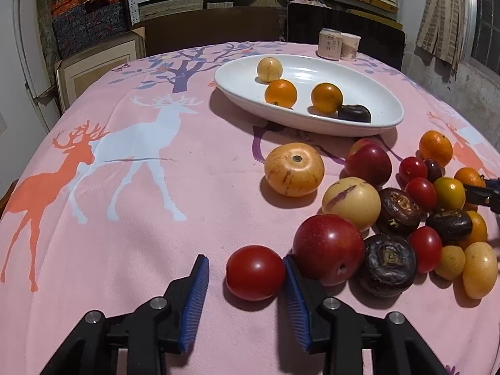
Viewing this photo on a small screen that starts at the top and scrolls down, which of the red fruit located at (254,270) or the orange fruit located at (280,93) comes into view last? Return JSON.
=> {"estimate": "the red fruit"}
In a left-right mirrored copy of this photo, which side shows the red apple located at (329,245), right or left? Return JSON.
=> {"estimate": "left"}
Scanning upward from the bottom edge of the image, which of the orange fruit located at (280,93) or the red apple do you hit first? Return JSON.
=> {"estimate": "the red apple"}
Which vertical edge of the picture, right or left, is nearest to the red apple? Return JSON.
=> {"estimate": "right"}
